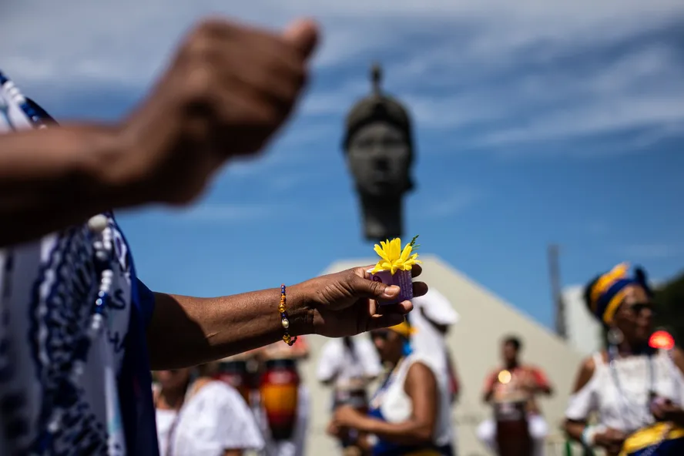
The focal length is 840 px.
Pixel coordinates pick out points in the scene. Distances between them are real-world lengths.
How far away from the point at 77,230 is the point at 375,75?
11.5 metres

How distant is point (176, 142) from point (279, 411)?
8236mm

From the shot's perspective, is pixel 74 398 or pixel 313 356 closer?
pixel 74 398

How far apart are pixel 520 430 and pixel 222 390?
2.46 meters

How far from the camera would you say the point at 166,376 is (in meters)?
6.59

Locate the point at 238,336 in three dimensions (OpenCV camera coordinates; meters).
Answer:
(-0.27, 0.29, 2.20)

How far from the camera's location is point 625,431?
530 cm

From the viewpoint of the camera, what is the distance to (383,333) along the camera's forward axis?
5488mm

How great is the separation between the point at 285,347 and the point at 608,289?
15.9 ft

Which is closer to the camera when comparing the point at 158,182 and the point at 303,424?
the point at 158,182

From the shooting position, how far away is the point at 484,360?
1975cm

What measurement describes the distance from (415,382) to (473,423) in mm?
12136

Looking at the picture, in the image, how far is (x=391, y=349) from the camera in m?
5.49

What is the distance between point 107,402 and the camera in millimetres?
1517

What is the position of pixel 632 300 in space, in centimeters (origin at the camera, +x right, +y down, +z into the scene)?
(189, 47, 546)

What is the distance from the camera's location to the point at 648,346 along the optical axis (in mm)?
5410

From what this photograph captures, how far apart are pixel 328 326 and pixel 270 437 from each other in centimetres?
743

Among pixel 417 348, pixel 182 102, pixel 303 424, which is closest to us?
pixel 182 102

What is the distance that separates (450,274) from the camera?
22188 mm

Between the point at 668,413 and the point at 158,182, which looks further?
the point at 668,413

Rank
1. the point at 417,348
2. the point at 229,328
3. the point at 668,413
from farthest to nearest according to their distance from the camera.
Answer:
the point at 417,348
the point at 668,413
the point at 229,328

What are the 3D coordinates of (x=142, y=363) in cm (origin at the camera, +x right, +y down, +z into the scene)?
(-41, 27, 170)

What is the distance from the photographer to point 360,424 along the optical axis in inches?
205
